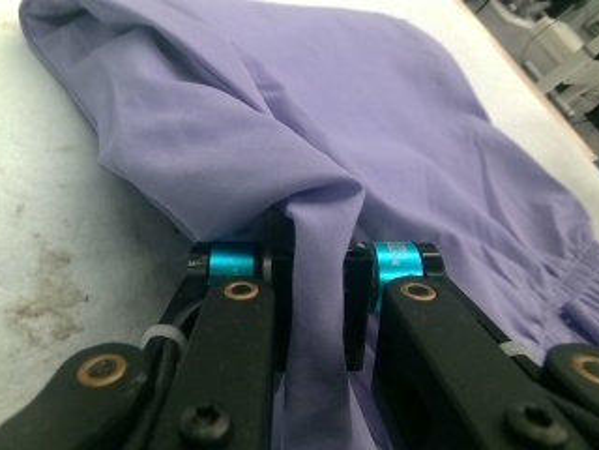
From the camera's point of view, how much farther is the surface at (452, 42) than the surface at (300, 424)?
Around 25.0cm deeper.

Guess how far the surface at (438, 179) is from the lens.
17.5cm.

Give an estimate of the distance between the surface at (300, 424) and the surface at (343, 109).
Roughly 12.7cm.

